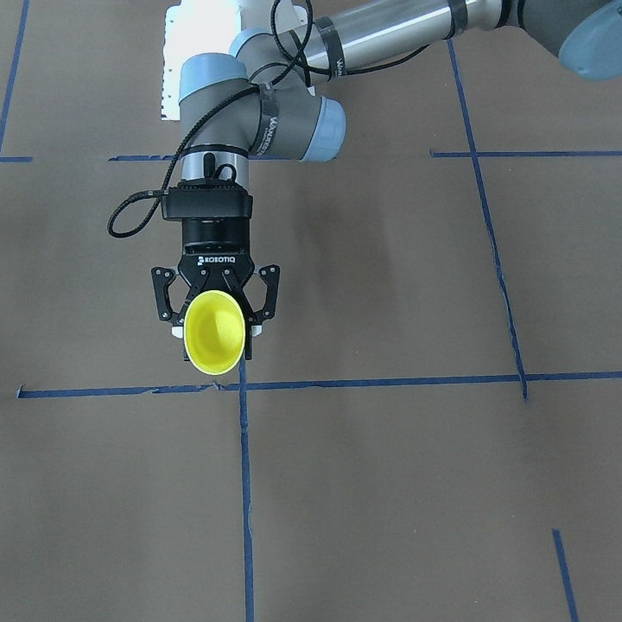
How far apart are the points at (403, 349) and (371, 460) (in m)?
0.169
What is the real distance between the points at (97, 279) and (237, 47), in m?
0.384
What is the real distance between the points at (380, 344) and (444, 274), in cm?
15.9
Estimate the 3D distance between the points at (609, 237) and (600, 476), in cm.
39.2
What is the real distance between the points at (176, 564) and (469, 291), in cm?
56.9
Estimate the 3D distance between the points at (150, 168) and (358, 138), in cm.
35.3
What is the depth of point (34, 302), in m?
0.877
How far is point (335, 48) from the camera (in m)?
0.758
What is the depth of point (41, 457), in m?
0.784
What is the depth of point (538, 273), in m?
0.929
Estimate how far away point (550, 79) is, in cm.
109.8
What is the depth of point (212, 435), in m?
0.807
